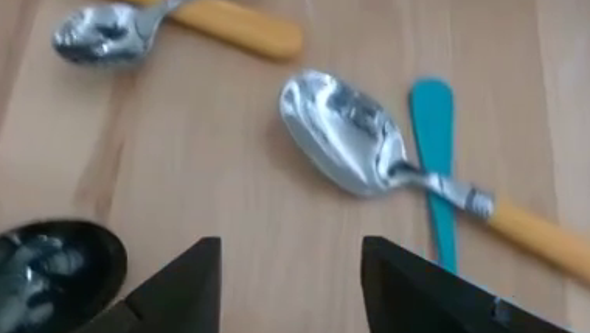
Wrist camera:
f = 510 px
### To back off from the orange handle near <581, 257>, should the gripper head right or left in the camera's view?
left

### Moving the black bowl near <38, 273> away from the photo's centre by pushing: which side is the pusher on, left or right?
right

